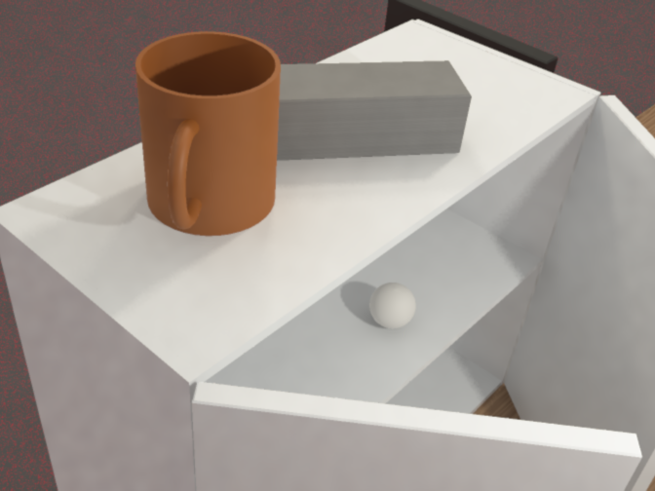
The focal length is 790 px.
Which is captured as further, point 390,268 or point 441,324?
point 390,268

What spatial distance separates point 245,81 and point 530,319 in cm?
45.1

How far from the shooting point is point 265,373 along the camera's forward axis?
2.110 ft

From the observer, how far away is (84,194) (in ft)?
1.68

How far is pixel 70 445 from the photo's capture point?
59.4cm

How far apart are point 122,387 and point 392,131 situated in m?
0.25

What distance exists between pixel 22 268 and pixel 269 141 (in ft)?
0.58

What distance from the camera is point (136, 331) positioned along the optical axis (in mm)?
422

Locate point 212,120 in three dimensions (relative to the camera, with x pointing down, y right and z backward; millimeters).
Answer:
(-70, -64, -437)

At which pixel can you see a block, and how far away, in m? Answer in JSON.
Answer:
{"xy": [370, 109], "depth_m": 0.546}

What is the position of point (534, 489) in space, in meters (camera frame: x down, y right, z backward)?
(0.126, 0.106, -0.411)

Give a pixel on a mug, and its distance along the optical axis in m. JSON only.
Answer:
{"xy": [211, 129], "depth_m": 0.441}

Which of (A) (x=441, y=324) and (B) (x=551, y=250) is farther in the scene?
(B) (x=551, y=250)

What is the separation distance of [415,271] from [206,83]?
1.053 feet

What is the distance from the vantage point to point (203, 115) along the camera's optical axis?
43.5cm

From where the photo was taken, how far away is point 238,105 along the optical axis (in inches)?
17.21

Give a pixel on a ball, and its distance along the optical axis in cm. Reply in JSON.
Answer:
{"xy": [392, 305], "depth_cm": 66.8}

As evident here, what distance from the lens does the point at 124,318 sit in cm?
42.9

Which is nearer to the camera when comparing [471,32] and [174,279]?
[174,279]

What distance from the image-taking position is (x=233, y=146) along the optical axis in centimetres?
45.3
